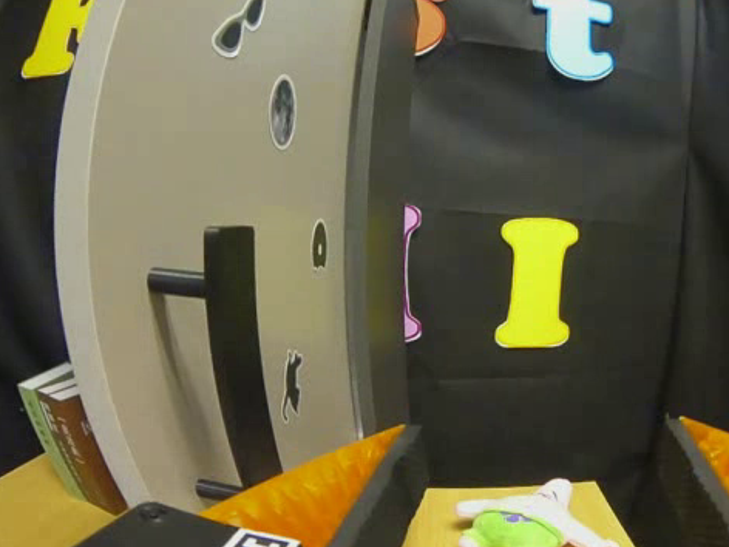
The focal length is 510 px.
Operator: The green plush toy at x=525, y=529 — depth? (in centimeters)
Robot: 57.9 cm
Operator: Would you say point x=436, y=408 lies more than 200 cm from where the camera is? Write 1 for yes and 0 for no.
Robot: 0
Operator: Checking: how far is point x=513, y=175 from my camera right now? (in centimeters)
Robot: 88.8 cm
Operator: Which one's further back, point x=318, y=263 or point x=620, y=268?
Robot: point x=620, y=268
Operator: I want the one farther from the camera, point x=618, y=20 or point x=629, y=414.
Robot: point x=629, y=414
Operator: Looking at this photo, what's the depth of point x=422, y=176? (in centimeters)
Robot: 90.7 cm
